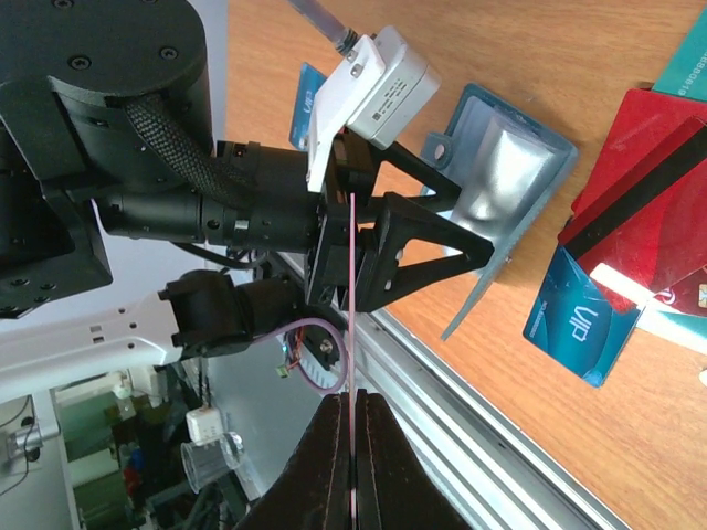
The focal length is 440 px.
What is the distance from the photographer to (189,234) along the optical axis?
8.63 inches

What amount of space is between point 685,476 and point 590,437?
47 millimetres

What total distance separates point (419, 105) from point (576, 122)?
100 millimetres

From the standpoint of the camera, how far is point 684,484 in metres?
0.220

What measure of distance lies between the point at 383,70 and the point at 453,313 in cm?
20.2

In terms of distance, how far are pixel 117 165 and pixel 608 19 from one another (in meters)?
0.234

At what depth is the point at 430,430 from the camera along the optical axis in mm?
372

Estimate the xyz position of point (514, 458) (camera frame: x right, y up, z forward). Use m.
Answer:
(0.118, -0.142, 0.310)

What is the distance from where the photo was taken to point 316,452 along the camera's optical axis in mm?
67

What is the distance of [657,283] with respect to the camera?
0.687ft

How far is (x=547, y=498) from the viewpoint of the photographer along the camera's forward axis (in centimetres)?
29.1

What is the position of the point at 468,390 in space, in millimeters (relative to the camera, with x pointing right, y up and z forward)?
(91, -99, 334)

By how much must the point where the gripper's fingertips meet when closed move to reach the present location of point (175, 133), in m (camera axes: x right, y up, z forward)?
(-0.063, 0.080, 0.059)

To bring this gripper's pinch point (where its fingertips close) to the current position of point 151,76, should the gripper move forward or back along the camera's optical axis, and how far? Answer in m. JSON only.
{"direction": "forward", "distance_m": 0.045}

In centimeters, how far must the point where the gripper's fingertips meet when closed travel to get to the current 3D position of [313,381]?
43.2

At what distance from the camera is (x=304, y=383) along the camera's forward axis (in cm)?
54.7

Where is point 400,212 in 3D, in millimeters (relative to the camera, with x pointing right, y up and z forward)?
(23, 23, 202)

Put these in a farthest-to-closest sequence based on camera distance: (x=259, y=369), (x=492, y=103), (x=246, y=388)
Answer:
(x=246, y=388)
(x=259, y=369)
(x=492, y=103)

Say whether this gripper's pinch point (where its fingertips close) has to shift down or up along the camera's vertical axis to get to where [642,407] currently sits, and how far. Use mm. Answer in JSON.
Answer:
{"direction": "down", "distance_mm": 44}

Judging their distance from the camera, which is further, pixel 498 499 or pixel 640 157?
pixel 498 499

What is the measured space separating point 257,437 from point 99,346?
0.429 meters

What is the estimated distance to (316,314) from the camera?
1.586ft

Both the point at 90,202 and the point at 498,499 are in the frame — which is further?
the point at 498,499

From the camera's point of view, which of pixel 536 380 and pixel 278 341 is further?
pixel 278 341

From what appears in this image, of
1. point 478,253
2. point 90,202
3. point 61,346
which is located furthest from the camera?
point 61,346

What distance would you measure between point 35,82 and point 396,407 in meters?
0.363

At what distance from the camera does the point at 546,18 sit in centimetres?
23.3
